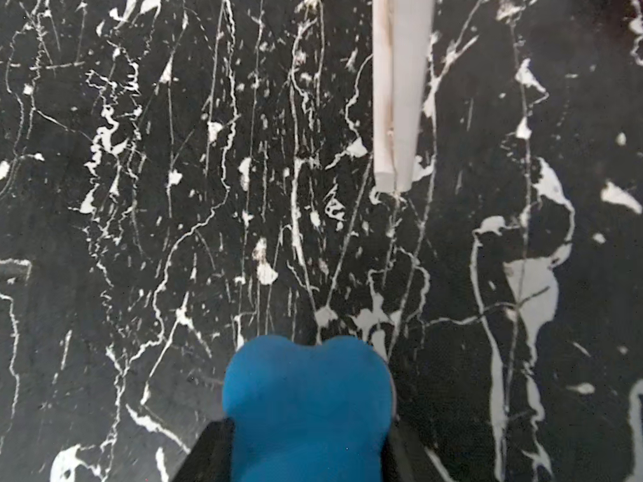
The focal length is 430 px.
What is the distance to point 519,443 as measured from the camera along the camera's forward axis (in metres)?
0.124

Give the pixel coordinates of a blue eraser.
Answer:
(306, 471)

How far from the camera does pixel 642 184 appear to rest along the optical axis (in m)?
0.126

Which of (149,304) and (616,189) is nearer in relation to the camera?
(616,189)

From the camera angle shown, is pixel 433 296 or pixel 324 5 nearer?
pixel 433 296

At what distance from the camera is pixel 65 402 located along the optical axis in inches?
5.94

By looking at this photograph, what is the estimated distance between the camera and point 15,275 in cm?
16.3

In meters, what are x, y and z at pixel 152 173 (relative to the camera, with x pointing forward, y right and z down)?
(0.157, -0.064, -0.024)

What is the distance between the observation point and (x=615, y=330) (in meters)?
0.123

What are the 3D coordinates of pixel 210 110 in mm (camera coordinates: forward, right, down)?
(156, -42, -46)

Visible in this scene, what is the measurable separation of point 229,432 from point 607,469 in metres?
0.099

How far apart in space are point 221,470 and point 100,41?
0.166 m

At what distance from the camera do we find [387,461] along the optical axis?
85 millimetres

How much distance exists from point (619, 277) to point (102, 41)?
0.203 m

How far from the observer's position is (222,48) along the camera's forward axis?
15.9 cm

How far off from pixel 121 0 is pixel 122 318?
12.4 cm

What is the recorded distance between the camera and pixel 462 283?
0.132 meters
